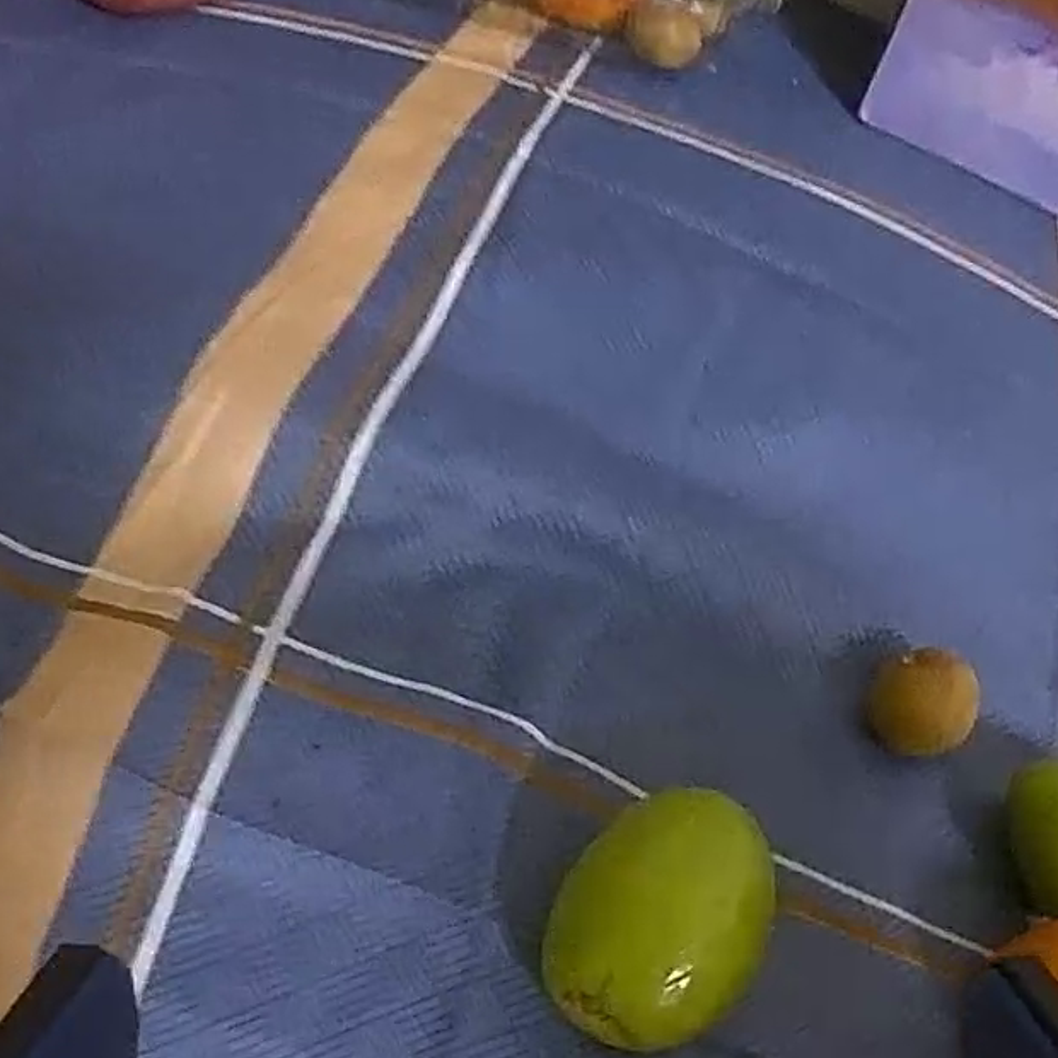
Input: If objects in the photo were listed from top to bottom, which of the small tan fruit at x=925, y=695 or the green fruit at x=659, y=918 would come earlier?
Options: the green fruit | the small tan fruit
Output: the small tan fruit
Input: If the hand sits mid-frame, which side of it, right or left, has less room to spare because of the small tan fruit at x=925, y=695?
Options: right | left
Output: right
Input: If the small tan fruit at x=925, y=695 is towed to the left on screen, is it being pulled toward the green fruit at x=659, y=918?
Options: yes | no
Output: yes
Input: Suppose the gripper picks items starting from the bottom of the frame and working up. Which of the small tan fruit at x=925, y=695 or the green fruit at x=659, y=918 does it pick second?
Options: the small tan fruit | the green fruit
Output: the small tan fruit
